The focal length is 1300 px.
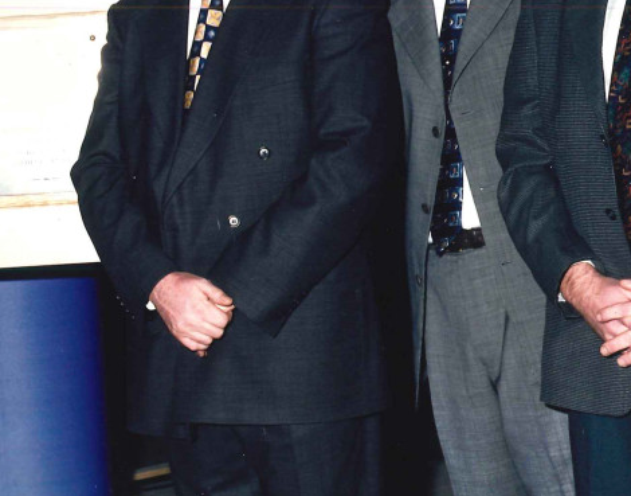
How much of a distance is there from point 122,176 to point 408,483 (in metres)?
2.96

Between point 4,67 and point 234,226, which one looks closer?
point 234,226

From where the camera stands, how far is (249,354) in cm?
207

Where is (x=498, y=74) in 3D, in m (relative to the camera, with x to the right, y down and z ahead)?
(0.32, -0.30, 2.28)

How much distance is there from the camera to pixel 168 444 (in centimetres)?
221

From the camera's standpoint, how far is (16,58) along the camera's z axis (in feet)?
8.23

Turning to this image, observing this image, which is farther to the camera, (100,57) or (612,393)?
(100,57)

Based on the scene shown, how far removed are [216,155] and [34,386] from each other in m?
0.93

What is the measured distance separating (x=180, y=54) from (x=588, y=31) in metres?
0.66

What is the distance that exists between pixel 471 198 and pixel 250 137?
435 millimetres

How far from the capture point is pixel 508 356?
227cm

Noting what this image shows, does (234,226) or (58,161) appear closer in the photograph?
(234,226)

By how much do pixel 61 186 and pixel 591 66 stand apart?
107 centimetres

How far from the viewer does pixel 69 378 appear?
281cm

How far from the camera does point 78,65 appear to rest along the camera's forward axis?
252cm

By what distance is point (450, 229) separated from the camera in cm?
229

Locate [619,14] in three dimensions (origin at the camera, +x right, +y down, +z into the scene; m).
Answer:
(0.46, -0.36, 2.03)

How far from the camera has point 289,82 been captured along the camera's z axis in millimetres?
2089

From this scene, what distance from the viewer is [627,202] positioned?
6.46 ft

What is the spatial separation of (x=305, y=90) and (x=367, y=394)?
1.62 ft

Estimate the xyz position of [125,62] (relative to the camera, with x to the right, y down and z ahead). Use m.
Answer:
(-0.33, -0.32, 2.24)
